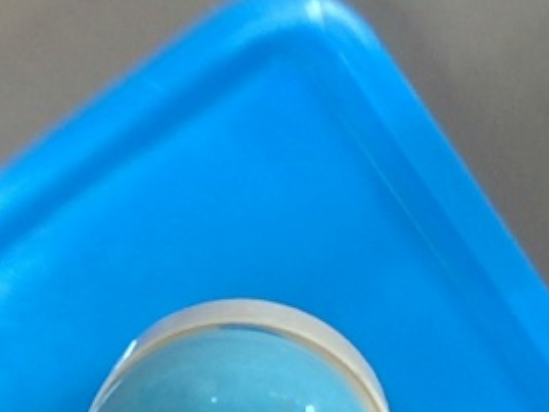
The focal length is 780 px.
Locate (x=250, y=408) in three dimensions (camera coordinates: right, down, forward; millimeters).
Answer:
(-4, 33, 128)

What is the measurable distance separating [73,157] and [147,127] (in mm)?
29

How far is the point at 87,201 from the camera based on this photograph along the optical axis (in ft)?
0.98

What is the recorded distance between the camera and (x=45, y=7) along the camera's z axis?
29.1 centimetres

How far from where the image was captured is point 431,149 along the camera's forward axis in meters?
0.26

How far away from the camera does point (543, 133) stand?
0.29 m

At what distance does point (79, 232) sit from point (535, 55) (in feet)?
0.61

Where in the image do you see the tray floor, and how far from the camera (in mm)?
(298, 175), 296 mm

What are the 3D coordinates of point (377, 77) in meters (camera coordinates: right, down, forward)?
(0.034, -0.043, 0.260)

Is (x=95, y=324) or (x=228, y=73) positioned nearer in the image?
(x=228, y=73)

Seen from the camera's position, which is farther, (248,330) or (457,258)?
(457,258)

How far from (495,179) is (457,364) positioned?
0.243 feet

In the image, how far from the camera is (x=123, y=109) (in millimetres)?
262

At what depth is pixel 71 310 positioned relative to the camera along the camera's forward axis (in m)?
0.31

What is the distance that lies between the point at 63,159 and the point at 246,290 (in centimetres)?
8.7

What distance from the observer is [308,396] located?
0.13 meters

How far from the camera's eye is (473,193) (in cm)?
26.5
